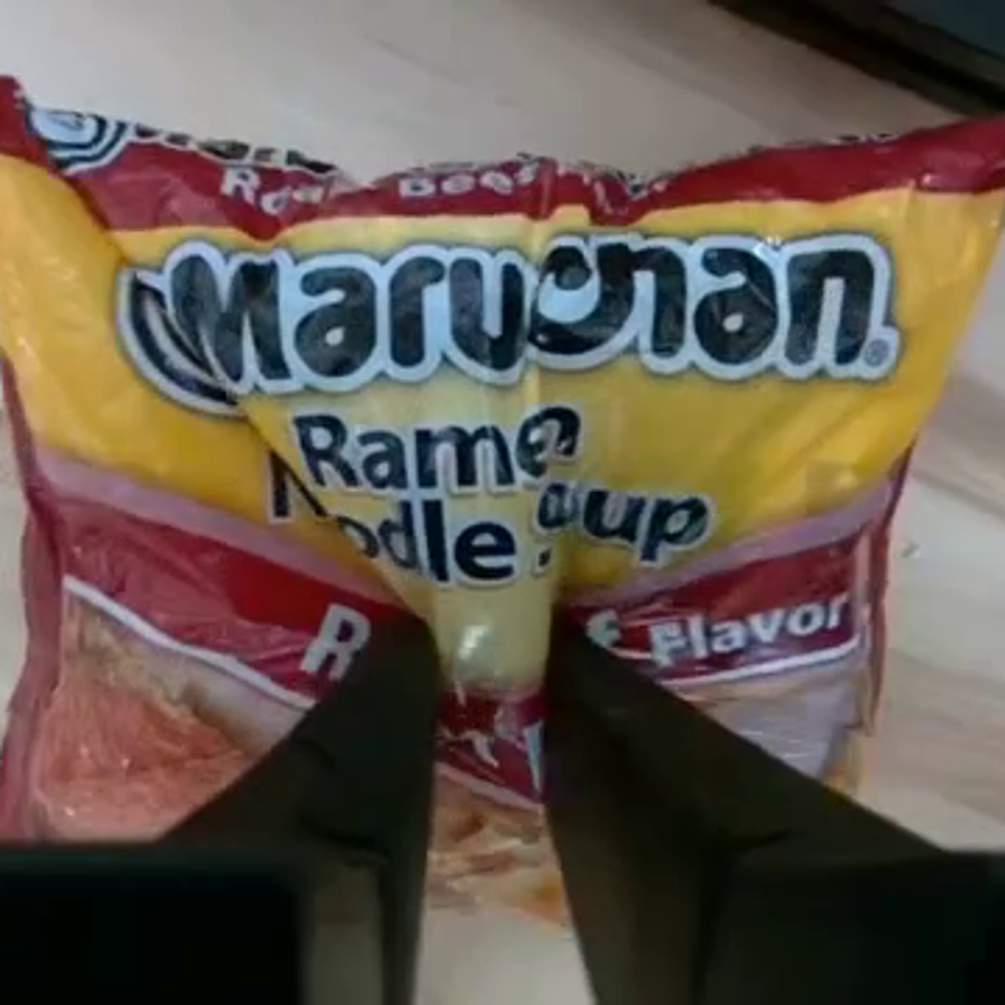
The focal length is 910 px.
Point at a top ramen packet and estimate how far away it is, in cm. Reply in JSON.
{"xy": [495, 395], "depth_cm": 8.7}
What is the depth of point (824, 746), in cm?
10.3
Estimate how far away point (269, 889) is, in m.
0.034
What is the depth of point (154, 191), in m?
0.093
